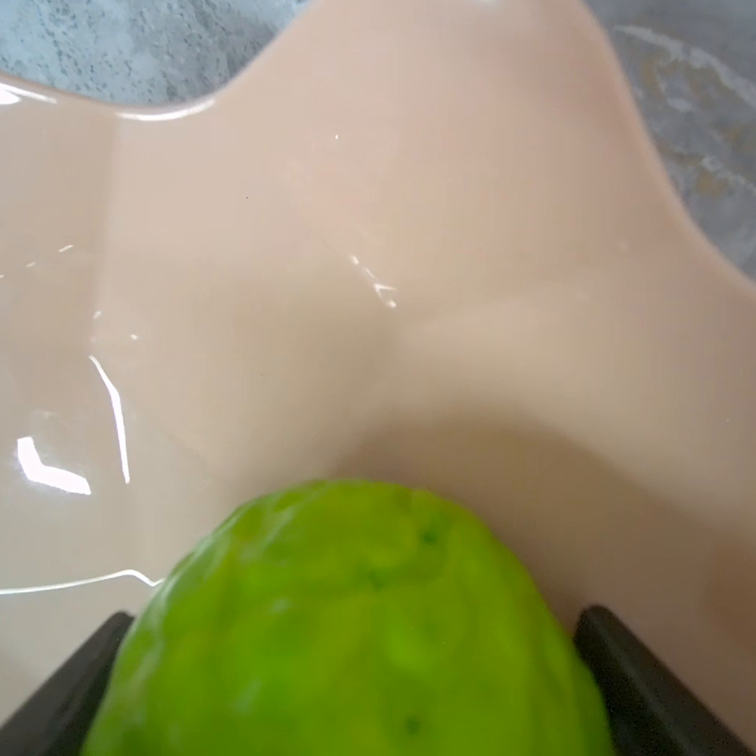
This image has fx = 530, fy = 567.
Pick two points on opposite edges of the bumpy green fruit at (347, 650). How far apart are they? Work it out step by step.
True size ~ 6.3 cm
Edge pixels: (120, 650), (575, 650)
Apparent size = 575 - 120 = 455 px
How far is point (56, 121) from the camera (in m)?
0.087
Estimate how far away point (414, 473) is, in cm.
10.6
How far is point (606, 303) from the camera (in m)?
0.078
